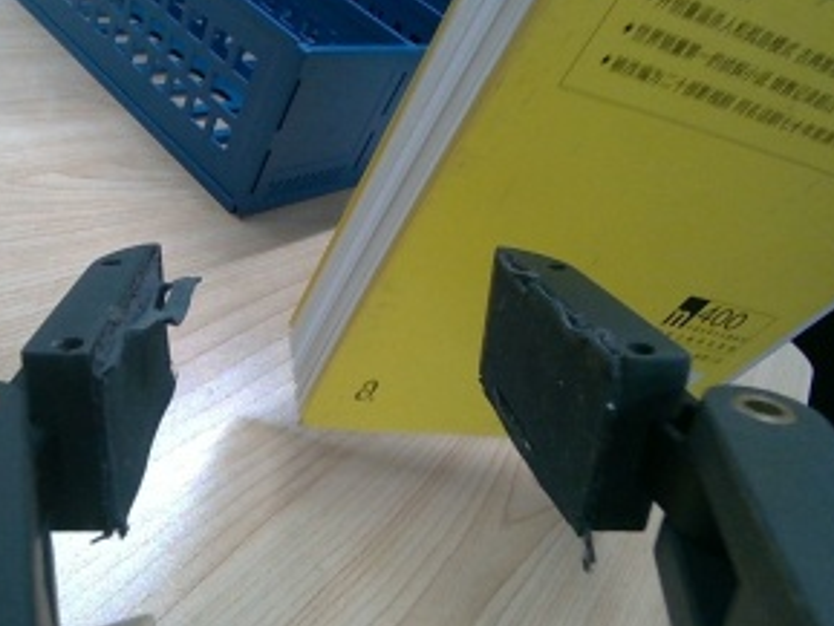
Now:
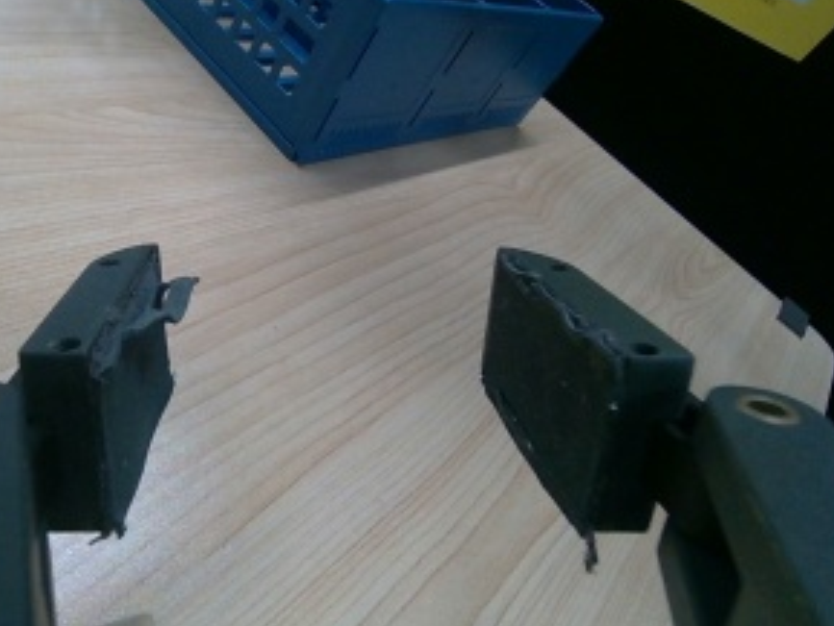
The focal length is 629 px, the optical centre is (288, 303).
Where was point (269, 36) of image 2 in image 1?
[200, 90]
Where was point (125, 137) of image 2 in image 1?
[56, 203]
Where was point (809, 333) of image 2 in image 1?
[786, 346]
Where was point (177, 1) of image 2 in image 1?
[113, 62]
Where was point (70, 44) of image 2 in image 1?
[2, 114]
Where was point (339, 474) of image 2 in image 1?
[277, 542]
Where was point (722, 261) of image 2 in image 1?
hidden
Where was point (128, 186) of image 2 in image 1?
[57, 254]
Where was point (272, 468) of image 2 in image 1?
[204, 543]
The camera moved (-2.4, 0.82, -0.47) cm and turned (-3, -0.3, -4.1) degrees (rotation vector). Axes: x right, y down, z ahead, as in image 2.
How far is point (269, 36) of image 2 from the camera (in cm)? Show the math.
Match in image 1: (200, 90)
Lens distortion: small
Without the rotation = (200, 90) rotated by (3, 0.3, 4.1) degrees = (219, 47)
Disparity in x = 219 - 269 = -50 px
Pixels from centre = 219 - 288 = -69 px
Depth = (focal length · move right - pixels from centre · move ahead) / disparity = (629 · (-2.4) - (-69) · (-0.47)) / (-50) = (-1509.6 - 32.43) / (-50) = -1542.03 / (-50) = 30.8 cm
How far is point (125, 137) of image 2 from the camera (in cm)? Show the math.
Match in image 1: (56, 203)
Lens distortion: small
Without the rotation = (56, 203) rotated by (3, 0.3, 4.1) degrees = (66, 153)
Disparity in x = 66 - 125 = -59 px
Pixels from centre = 66 - 288 = -222 px
Depth = (focal length · move right - pixels from centre · move ahead) / disparity = (629 · (-2.4) - (-222) · (-0.47)) / (-59) = (-1509.6 - 104.34) / (-59) = -1613.94 / (-59) = 27.4 cm
